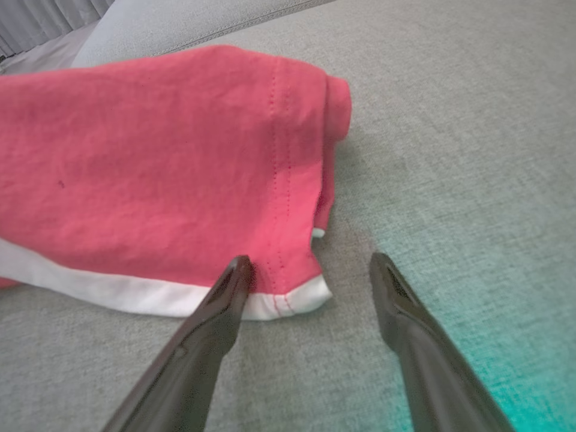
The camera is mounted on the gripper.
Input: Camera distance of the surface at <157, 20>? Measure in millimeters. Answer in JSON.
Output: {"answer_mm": 516}
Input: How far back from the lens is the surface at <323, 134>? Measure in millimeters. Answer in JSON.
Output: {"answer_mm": 109}
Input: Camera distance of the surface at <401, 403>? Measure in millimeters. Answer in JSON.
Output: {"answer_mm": 73}
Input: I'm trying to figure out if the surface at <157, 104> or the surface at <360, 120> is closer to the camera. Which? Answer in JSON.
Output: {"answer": "surface at <157, 104>"}
